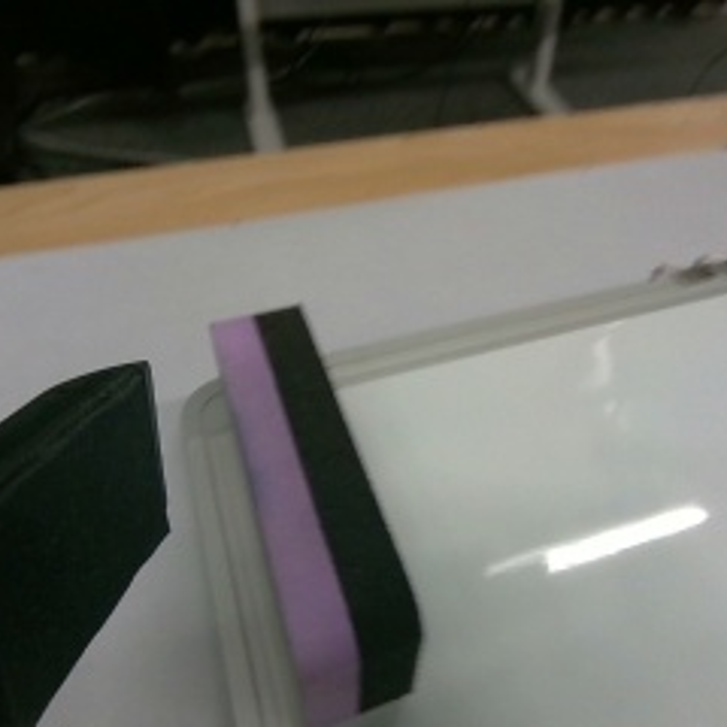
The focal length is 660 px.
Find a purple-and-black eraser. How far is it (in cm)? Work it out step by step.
Pixel: (346, 604)
Edges: (261, 526), (373, 499)
Size in the image = sqrt((373 - 261)^2 + (526 - 499)^2) = 115 px
Physical size ≈ 2.6 cm
Distance = focal length * physical size / size in the image = 660 * 2.6 / 115 = 14.9 cm
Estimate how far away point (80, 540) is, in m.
0.07
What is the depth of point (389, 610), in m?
0.14
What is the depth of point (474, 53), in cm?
197.1
